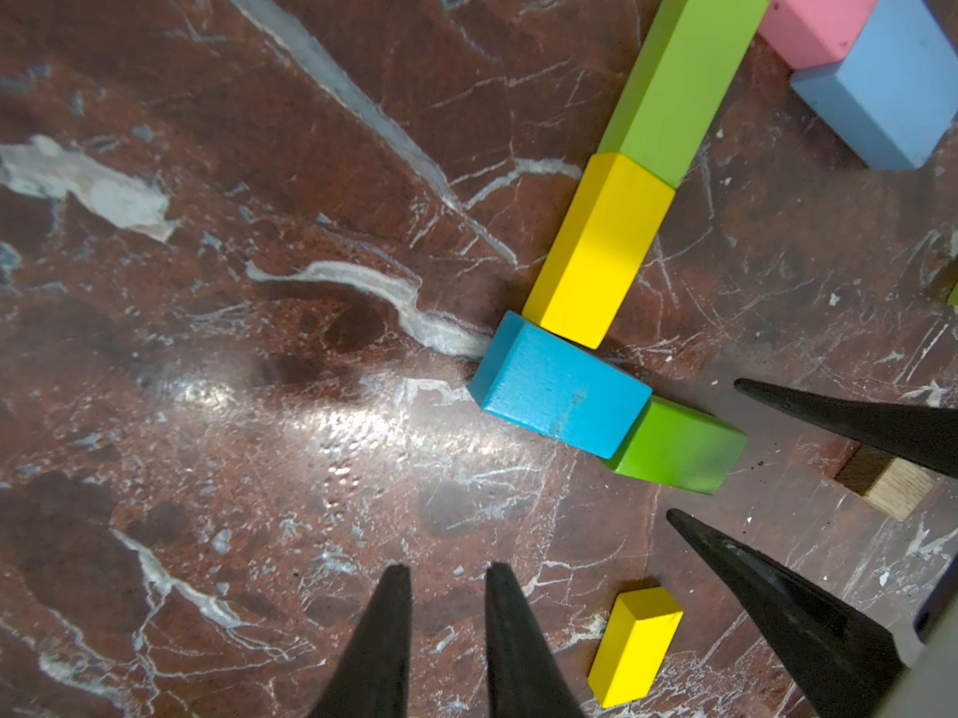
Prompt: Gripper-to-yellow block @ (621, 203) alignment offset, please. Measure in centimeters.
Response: Jog 5.0 centimeters to the right and 7.3 centimeters up.

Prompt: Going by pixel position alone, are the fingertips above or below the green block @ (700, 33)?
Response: In the image, the fingertips are below the green block @ (700, 33).

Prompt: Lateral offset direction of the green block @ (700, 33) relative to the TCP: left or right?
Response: I'm going with right.

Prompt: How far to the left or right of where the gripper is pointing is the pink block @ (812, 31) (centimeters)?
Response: From here, 10.5 centimeters to the right.

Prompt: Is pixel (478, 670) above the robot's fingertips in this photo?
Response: No.

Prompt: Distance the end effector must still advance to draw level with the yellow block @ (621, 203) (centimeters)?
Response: 6.1 centimeters in the pointing direction.

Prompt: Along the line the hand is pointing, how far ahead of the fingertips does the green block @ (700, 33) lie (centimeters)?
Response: 6.9 centimeters forward.

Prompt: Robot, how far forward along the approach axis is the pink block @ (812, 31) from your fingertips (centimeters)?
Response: About 8.1 centimeters.

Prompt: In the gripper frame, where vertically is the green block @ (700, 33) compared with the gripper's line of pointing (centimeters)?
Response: Moving 11.2 centimeters up aligns it.

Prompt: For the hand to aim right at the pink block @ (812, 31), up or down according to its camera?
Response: It has to go up to point at the pink block @ (812, 31).

